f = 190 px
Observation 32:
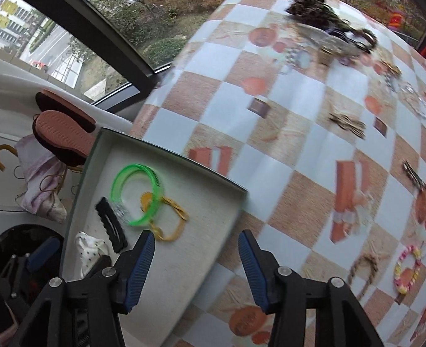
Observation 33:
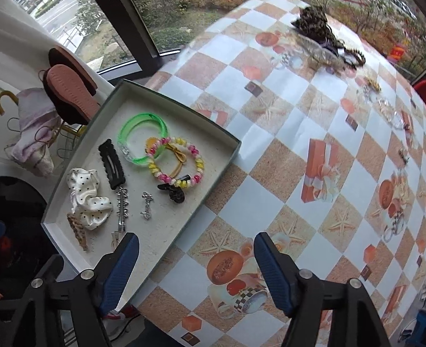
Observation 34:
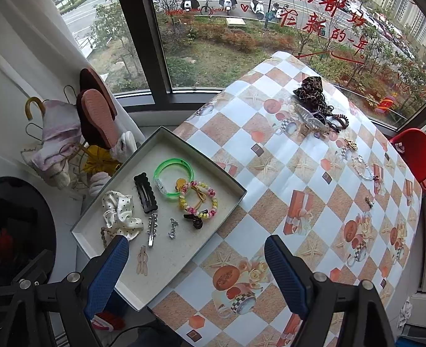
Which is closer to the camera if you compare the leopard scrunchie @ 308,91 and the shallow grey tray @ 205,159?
shallow grey tray
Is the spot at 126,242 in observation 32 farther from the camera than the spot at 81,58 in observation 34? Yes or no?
No.
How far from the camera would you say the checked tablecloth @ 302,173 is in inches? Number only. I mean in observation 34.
15.0
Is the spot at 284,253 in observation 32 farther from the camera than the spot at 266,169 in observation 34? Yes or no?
No.
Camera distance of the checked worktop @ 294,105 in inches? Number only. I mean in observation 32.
8.3
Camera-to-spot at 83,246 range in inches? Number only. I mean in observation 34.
11.5
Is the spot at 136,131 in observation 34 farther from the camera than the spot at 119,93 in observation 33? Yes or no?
Yes.
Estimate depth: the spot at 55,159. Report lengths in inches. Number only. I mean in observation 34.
16.8
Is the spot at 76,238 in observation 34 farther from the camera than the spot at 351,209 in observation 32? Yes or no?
Yes.
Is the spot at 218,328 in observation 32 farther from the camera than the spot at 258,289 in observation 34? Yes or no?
No.
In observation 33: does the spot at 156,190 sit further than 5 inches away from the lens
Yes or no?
Yes.
